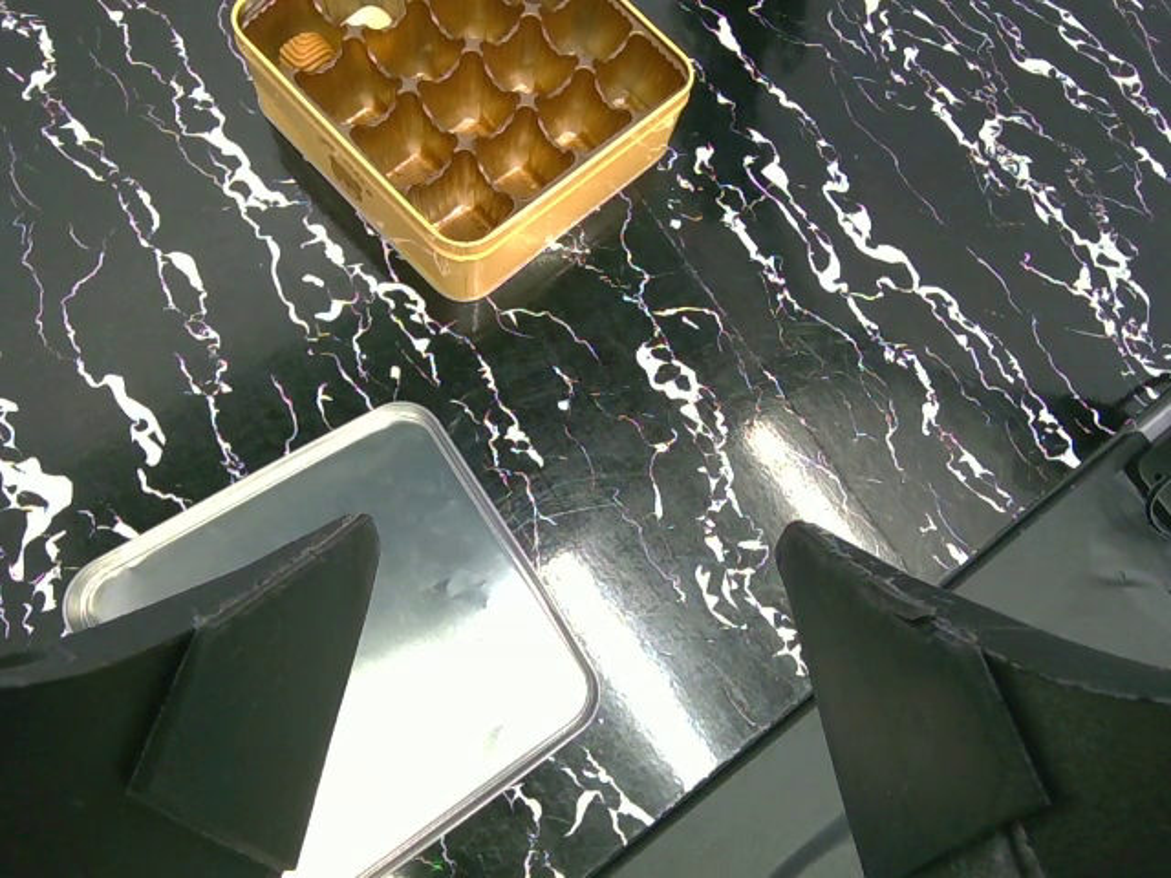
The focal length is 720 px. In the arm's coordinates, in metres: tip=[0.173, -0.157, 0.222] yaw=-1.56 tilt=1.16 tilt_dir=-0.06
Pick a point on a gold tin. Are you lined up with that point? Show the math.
Gold tin: pixel (472, 127)
Going straight down, the gripper lands at: (510, 608)
Error right in the image ≈ -0.034 m
Error up in the image ≈ 0.261 m
Image right, in the arm's axes = (cos(yaw), sin(yaw)) = (cos(-1.56), sin(-1.56)) = (0.011, -1.000)
Image up, in the arm's axes = (-sin(yaw), cos(yaw)) = (1.000, 0.011)
Move = error right · image right + error up · image up = -0.034 · (0.011, -1.000) + 0.261 · (1.000, 0.011) = (0.261, 0.037) m
New position = tip + move = (0.173, -0.157) + (0.261, 0.037) = (0.434, -0.120) m
Length of the move = √(0.261² + 0.037²) = 0.264 m
Lined up (within 0.02 m)? 0.264 ≥ 0.02, so no
